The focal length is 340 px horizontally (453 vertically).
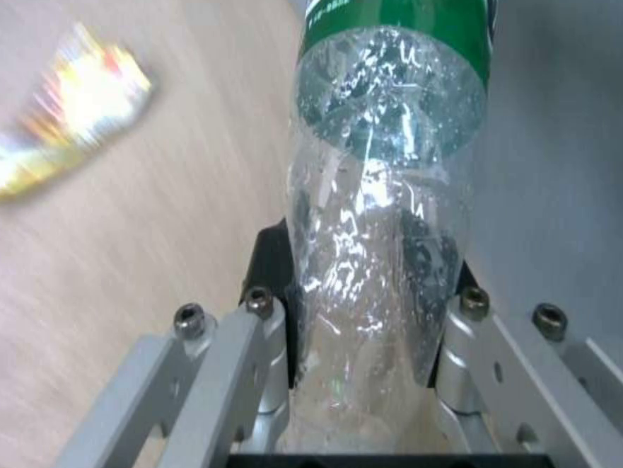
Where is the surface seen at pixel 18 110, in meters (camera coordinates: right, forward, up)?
(-0.346, 0.412, 0.109)

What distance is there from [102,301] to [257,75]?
235 mm

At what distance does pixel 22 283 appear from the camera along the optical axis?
294 millimetres

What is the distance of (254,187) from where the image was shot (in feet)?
1.027

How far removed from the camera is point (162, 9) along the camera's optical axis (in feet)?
1.611

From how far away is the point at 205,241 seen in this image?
0.291 m

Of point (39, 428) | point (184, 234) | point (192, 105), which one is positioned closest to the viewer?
point (39, 428)

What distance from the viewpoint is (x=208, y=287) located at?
10.65 inches

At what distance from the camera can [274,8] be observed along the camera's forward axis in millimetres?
457

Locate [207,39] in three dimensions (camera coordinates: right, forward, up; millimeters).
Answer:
(-132, 440, 186)

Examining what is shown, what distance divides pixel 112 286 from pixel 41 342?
57 millimetres

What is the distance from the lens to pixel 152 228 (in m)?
0.305

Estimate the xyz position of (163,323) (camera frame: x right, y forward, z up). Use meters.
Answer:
(-0.111, 0.260, -0.051)

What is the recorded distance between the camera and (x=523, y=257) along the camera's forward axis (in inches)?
7.14

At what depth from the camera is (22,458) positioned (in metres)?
0.227

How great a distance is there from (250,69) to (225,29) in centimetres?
8.4

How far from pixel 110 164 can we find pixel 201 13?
0.727ft

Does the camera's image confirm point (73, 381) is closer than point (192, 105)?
Yes

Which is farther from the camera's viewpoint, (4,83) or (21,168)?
(4,83)

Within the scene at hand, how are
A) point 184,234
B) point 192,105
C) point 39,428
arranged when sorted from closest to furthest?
point 39,428
point 184,234
point 192,105

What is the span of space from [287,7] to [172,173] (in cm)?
23.9

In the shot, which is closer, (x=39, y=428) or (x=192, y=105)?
(x=39, y=428)

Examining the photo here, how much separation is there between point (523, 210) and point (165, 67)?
40.6 cm
